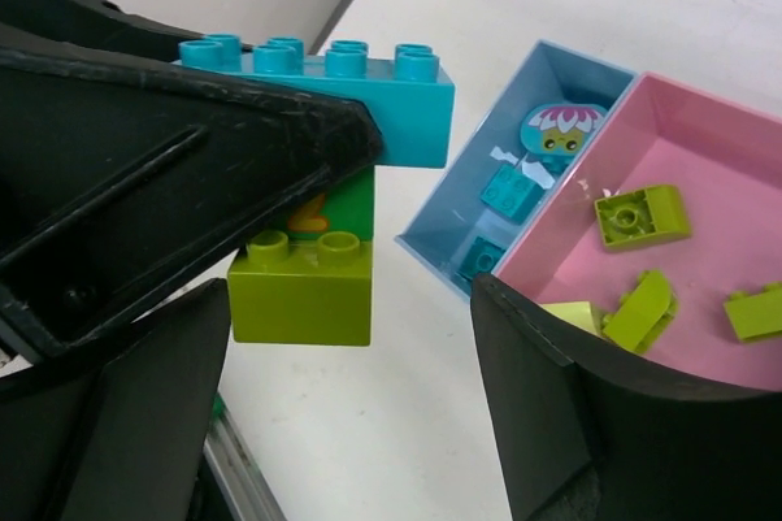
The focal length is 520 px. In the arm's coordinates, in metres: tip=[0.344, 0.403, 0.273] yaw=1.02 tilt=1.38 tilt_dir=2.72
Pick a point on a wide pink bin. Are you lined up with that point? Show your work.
Wide pink bin: at (673, 134)
Going straight down, the gripper lands at: (350, 285)
Offset right in the picture ≈ 0.092 m
Offset up in the picture ≈ 0.147 m
Picture right, in the arm's axes = (cos(yaw), sin(yaw)) = (cos(1.02), sin(1.02)) = (0.523, 0.852)
Picture up, in the arm's axes = (-sin(yaw), cos(yaw)) = (-0.852, 0.523)
Move = offset right * picture right + offset up * picture up = 0.092 * (0.523, 0.852) + 0.147 * (-0.852, 0.523) = (-0.077, 0.155) m
New position = tip + move = (0.344, 0.403) + (-0.077, 0.155) = (0.267, 0.558) m
Distance to move = sqrt((-0.077)^2 + 0.155^2) = 0.173 m
Lined up (within 0.02 m)? 0.173 >= 0.02, so no
